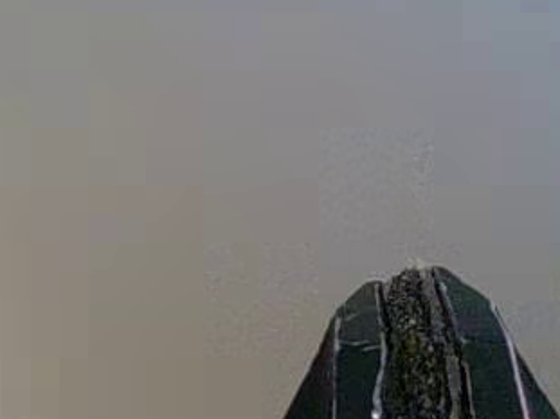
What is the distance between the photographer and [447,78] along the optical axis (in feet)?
1.418

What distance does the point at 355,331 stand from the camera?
0.088m

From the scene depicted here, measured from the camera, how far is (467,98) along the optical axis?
43.5 cm

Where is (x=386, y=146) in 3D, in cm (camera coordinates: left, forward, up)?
(-6.9, 47.1, 4.0)

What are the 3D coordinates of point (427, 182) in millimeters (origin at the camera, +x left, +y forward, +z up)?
(-97, 475, 17)

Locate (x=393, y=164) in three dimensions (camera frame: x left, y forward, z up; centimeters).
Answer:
(-7.4, 47.7, 2.9)

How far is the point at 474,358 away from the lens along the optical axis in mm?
78

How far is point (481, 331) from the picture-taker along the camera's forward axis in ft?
0.268

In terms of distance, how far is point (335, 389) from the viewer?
3.11 inches

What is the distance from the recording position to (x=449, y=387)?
76mm

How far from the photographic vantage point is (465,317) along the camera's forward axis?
85mm

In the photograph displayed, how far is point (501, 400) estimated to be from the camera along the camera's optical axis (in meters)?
0.073
